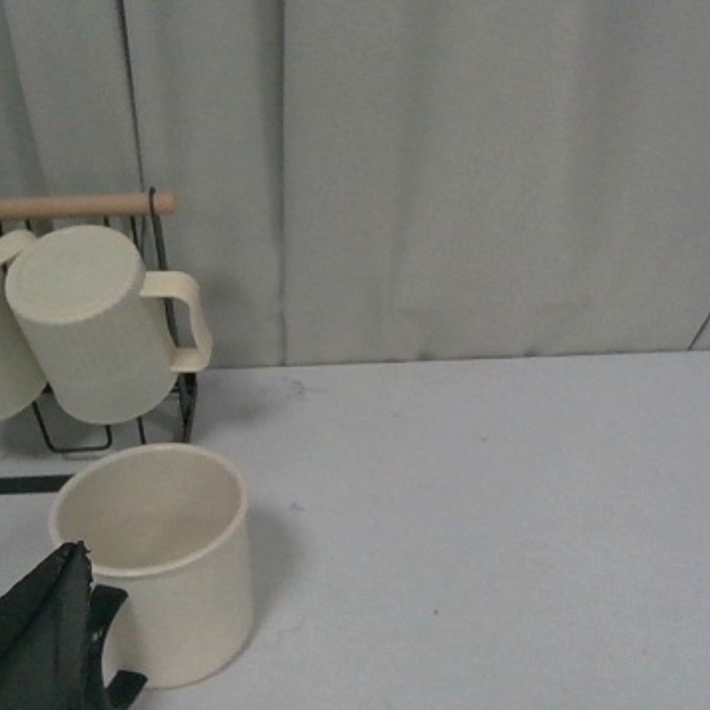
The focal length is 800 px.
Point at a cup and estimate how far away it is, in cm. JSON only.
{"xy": [154, 513], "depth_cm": 43.4}
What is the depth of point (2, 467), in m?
0.538
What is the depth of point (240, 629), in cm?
40.0
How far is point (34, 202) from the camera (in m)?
0.490
